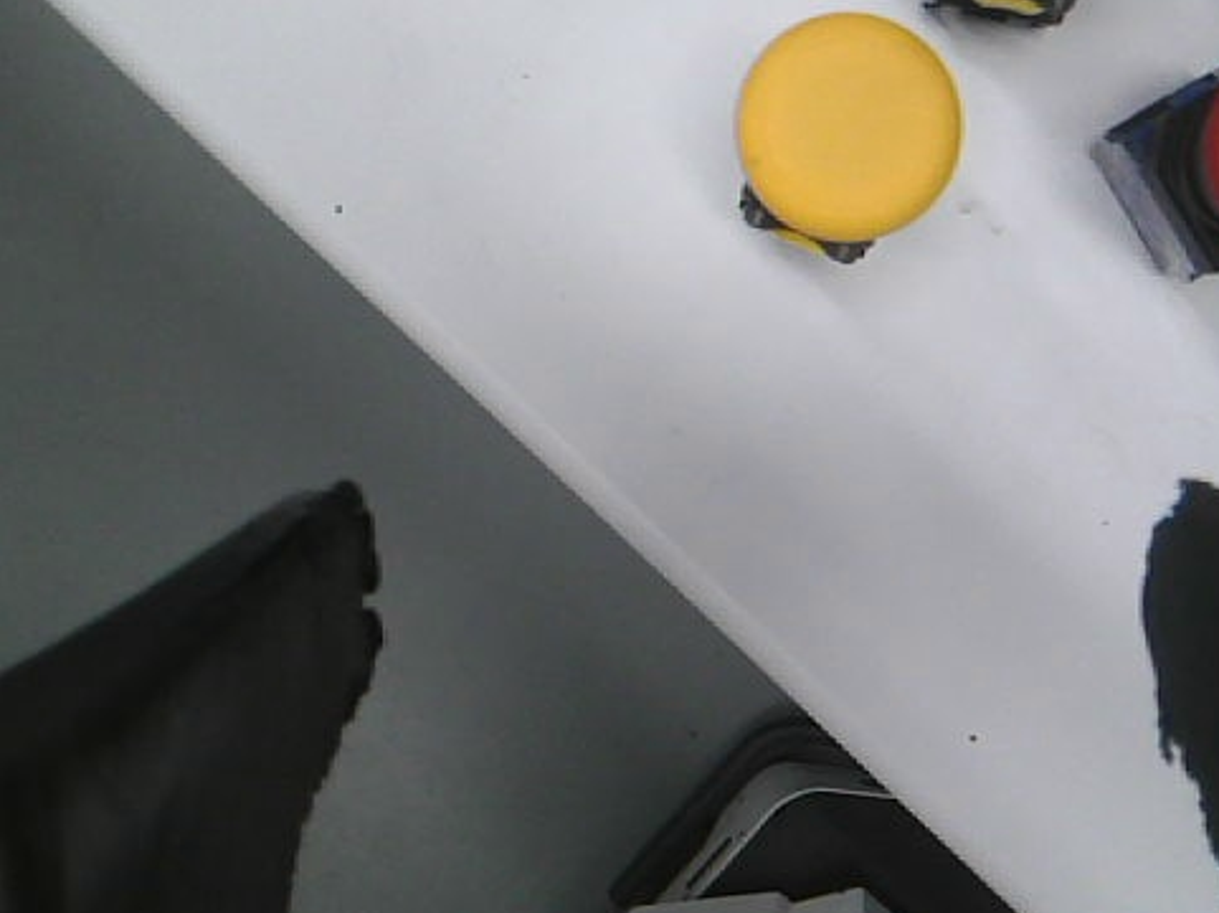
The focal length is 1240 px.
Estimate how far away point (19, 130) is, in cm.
103.8
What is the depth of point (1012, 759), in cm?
27.9
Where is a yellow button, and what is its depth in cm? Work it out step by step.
Location: (850, 102)
Edge pixels: (850, 13), (850, 239)
Span in pixels = 239 - 13 = 226 px
Physical span ≈ 3.8 cm
Depth = focal length * physical span / span in pixels = 1240 * 3.8 / 226 = 20.8 cm
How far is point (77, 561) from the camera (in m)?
1.04
